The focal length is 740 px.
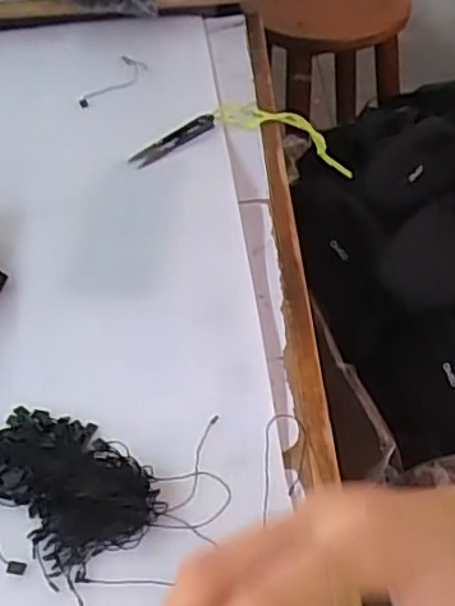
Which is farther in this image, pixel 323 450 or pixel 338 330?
pixel 338 330

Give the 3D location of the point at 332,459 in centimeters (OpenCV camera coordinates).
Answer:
(6.8, 10.2, 46.8)

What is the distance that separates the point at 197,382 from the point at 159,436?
5.2 centimetres

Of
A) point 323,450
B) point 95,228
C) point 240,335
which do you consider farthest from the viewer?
point 95,228

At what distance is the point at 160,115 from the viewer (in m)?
0.84

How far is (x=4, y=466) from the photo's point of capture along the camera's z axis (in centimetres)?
47.0

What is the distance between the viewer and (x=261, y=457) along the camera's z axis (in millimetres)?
467

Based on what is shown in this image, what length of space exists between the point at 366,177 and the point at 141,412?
0.44m

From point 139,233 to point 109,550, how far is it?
274 mm

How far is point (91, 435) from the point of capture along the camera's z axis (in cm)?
48.8

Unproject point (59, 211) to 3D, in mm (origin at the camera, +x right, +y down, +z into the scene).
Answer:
(-139, -74, 637)

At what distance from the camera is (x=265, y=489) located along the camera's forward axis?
0.45 metres

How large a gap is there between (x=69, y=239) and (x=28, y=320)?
8.3cm

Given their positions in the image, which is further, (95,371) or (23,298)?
(23,298)

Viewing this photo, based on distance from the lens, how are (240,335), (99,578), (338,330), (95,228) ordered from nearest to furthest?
(99,578), (240,335), (95,228), (338,330)

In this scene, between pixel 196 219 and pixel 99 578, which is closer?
pixel 99 578

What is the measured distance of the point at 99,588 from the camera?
41.5 centimetres

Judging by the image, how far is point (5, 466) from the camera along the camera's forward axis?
1.544 ft

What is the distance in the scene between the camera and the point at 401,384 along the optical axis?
29.88 inches

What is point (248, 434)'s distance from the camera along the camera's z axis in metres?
0.48

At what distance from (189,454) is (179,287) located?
6.15 inches

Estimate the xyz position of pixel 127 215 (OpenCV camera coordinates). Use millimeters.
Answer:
(-81, -70, 623)

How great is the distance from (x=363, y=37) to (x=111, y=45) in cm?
54.2
